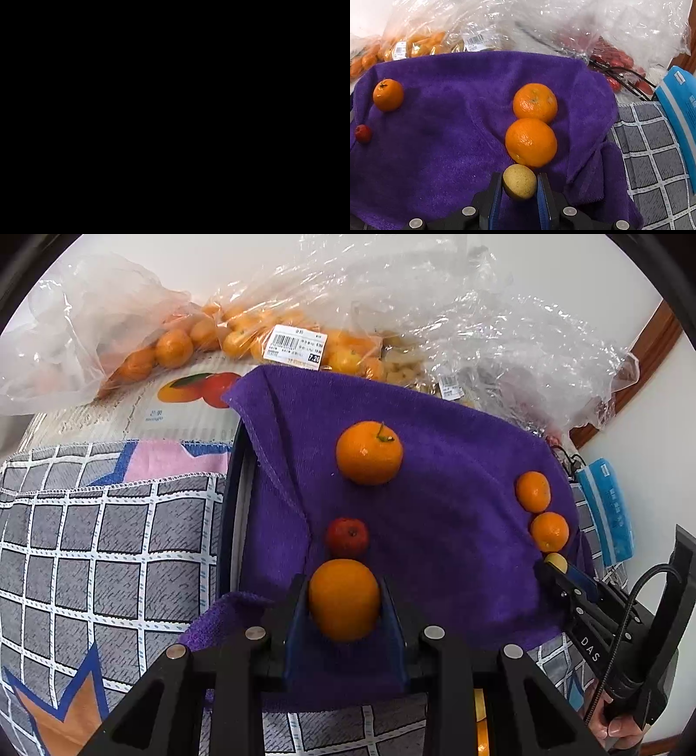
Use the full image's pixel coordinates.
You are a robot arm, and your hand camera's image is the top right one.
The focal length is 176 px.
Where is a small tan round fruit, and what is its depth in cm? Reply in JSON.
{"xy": [519, 181], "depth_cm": 10.5}
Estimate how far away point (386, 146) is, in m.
0.151
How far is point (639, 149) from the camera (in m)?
0.156
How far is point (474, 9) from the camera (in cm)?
19.9
